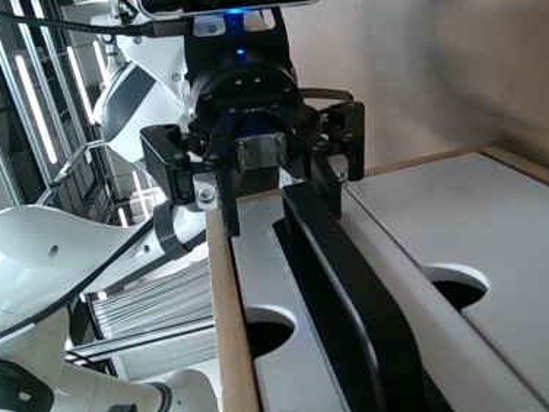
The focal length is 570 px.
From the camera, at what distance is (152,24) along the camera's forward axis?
0.32 m

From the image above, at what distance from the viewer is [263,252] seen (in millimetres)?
285

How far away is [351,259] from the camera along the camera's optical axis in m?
0.18

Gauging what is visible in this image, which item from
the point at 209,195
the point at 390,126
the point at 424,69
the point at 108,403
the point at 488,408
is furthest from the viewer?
the point at 108,403

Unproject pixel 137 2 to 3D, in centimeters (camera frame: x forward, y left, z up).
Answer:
(30.7, 7.2, 10.8)

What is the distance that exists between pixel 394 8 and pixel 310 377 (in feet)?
1.38

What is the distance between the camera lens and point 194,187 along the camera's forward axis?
32.9cm

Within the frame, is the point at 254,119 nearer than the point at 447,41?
Yes

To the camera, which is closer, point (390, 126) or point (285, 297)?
point (285, 297)

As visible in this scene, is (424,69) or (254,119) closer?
(254,119)

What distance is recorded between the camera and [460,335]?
7.31 inches

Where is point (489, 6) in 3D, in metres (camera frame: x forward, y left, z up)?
(0.345, -0.134, 0.124)

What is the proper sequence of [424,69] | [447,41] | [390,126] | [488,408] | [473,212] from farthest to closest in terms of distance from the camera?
[390,126] > [424,69] > [447,41] > [473,212] > [488,408]

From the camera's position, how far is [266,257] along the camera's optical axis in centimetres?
27.8

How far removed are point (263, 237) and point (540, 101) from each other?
0.17 metres

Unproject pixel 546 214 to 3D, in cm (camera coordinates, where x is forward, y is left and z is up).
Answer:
(25.4, -12.6, -0.4)

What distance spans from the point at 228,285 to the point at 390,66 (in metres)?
0.37

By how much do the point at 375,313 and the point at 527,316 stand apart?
6.6 centimetres

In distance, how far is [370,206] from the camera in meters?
0.32

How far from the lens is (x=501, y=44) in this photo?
0.34 m

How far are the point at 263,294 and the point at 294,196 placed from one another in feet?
0.15

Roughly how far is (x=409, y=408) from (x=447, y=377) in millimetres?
30

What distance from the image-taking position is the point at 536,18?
298 millimetres
